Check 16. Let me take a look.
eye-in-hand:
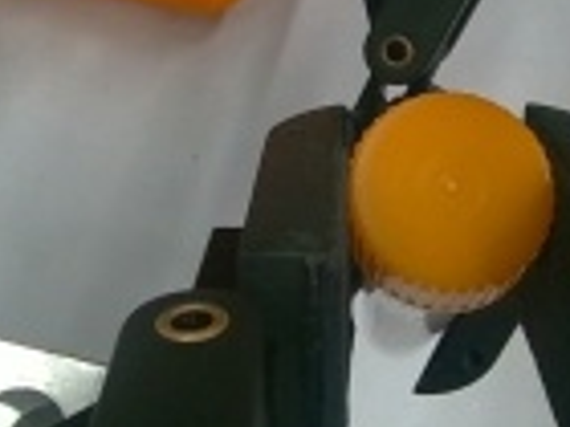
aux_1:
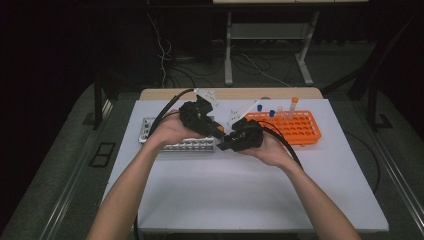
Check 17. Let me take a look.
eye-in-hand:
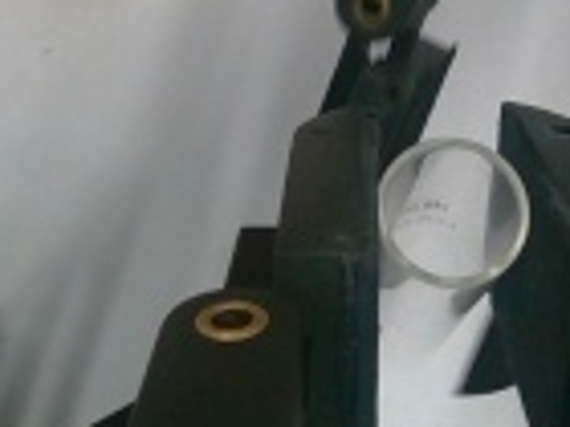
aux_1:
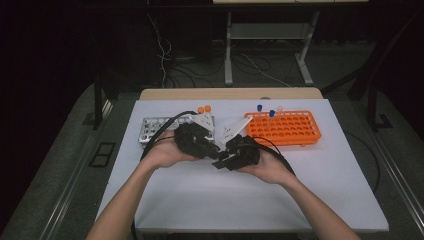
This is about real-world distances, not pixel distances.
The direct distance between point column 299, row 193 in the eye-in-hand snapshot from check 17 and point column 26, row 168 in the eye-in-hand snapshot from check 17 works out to 0.178 m.
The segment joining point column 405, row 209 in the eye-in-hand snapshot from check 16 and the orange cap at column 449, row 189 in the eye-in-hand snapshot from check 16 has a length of 0.004 m.
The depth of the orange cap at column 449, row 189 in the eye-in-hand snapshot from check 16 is 0.080 m.
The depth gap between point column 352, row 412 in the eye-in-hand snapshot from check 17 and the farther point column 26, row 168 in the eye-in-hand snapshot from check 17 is 0.169 m.
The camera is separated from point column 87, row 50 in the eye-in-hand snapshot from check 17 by 0.261 m.
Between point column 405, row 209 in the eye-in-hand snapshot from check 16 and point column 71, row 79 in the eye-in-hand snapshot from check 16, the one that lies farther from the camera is point column 71, row 79 in the eye-in-hand snapshot from check 16.
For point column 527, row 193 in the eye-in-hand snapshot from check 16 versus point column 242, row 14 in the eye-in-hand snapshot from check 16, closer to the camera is point column 527, row 193 in the eye-in-hand snapshot from check 16.
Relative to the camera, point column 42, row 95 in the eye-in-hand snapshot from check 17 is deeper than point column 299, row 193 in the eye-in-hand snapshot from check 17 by 0.168 m.
